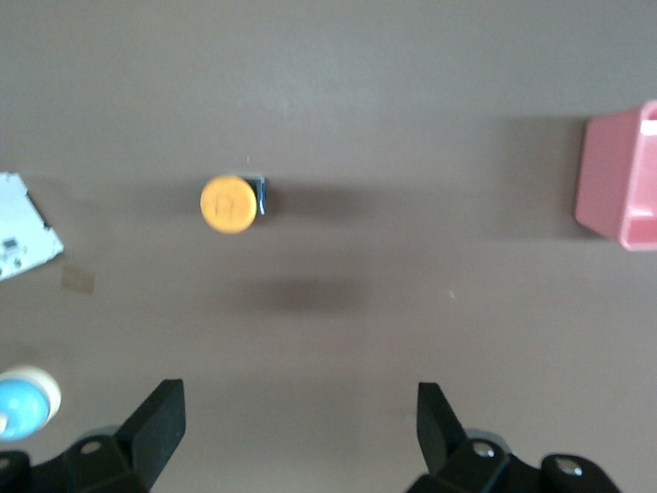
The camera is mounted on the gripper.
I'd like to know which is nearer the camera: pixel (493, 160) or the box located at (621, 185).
box located at (621, 185)
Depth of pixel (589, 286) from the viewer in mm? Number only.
391
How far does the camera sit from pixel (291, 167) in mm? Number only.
348
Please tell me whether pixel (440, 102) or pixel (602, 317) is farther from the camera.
pixel (602, 317)
